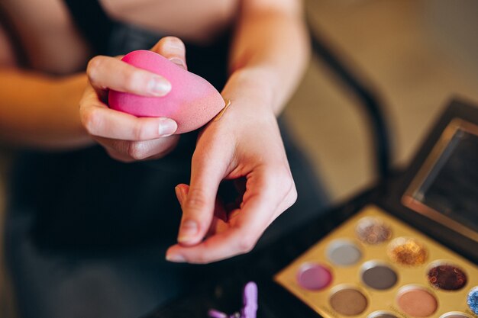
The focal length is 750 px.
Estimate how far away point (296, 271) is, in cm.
47.8
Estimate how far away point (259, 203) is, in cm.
37.4
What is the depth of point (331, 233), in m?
0.50
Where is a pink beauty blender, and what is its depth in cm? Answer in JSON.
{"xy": [180, 97], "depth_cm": 39.1}
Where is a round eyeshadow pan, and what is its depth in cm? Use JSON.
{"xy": [407, 252], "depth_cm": 48.0}
